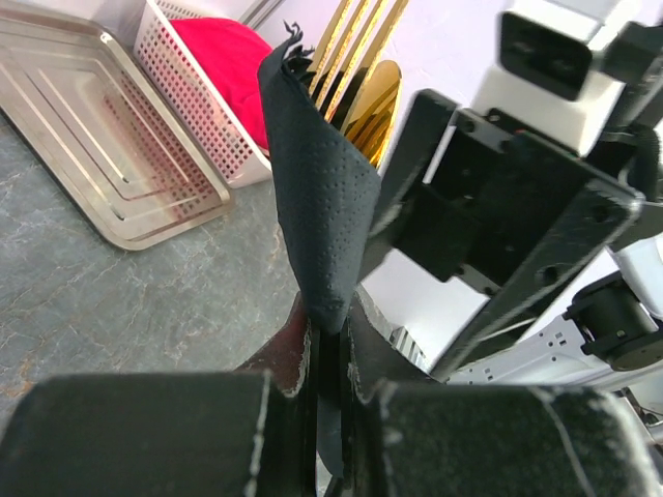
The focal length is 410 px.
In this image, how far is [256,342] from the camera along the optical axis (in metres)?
0.537

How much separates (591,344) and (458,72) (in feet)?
1.725

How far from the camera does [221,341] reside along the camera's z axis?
491 mm

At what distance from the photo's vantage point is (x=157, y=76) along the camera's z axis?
0.638m

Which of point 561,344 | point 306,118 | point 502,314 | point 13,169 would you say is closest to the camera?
point 306,118

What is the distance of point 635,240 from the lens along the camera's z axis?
0.925ft

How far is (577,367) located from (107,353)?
513 mm

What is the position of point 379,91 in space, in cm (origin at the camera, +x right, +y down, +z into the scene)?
(1.2, -4.5, 11.4)

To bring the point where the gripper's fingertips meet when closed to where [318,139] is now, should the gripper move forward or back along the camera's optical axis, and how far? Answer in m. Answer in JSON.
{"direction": "back", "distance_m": 0.048}

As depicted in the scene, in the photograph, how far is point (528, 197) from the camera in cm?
19.3

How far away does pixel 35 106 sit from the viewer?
453 millimetres

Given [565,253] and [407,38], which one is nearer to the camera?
[565,253]

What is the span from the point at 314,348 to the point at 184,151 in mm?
608

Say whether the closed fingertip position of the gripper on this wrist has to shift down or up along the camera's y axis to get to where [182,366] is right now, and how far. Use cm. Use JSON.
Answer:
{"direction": "down", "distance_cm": 10.5}

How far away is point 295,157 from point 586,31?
0.124 metres

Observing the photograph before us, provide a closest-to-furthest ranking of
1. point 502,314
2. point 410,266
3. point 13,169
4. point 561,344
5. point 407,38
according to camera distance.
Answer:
1. point 502,314
2. point 13,169
3. point 561,344
4. point 407,38
5. point 410,266

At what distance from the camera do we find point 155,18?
1.914ft

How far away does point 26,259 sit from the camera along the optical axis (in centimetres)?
36.1

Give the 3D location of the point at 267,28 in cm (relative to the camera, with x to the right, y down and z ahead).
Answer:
(-14.2, -45.4, 82.5)

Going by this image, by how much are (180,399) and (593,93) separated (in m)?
0.197

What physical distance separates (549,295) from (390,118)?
0.133m

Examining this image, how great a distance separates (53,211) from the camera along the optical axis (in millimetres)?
407

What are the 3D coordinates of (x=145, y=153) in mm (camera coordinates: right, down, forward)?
(-265, -134, 559)

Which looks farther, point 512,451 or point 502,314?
point 502,314

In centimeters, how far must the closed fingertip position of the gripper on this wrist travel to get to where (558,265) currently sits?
10.3

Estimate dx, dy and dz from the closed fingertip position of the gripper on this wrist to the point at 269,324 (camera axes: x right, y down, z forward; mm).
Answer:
(-94, 87, 428)
